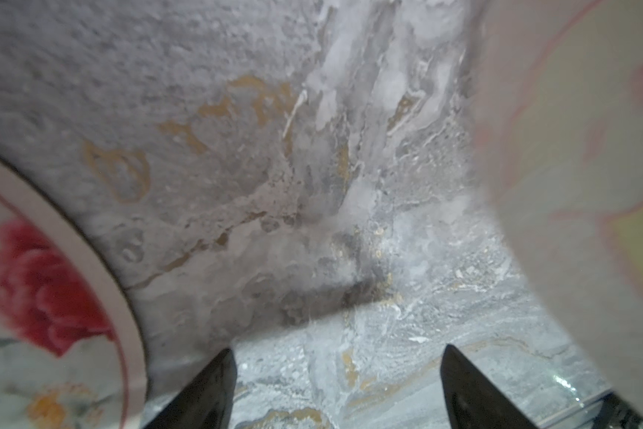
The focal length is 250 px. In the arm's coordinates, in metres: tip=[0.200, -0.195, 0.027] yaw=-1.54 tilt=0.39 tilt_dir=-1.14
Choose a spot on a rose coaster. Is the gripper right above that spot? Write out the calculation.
Rose coaster: at (66, 353)
Where the gripper would land: (329, 330)
Error right in the image ≈ -0.082 m
Error up in the image ≈ 0.018 m (measured in the arm's xy plane; from this camera angle, the point appears below the landing spot)
Image right, in the arm's axes = (cos(yaw), sin(yaw)) = (cos(-1.54), sin(-1.54)) = (0.031, -1.000)
Image up, in the arm's axes = (-sin(yaw), cos(yaw)) = (1.000, 0.031)
Move = error right × image right + error up × image up = -0.082 × (0.031, -1.000) + 0.018 × (1.000, 0.031) = (0.015, 0.083) m
Target = tip + move = (0.200, -0.195) + (0.015, 0.083) = (0.215, -0.112) m
Length of the move = √(0.015² + 0.083²) = 0.084 m
Lined up (within 0.02 m)? 0.084 ≥ 0.02, so no
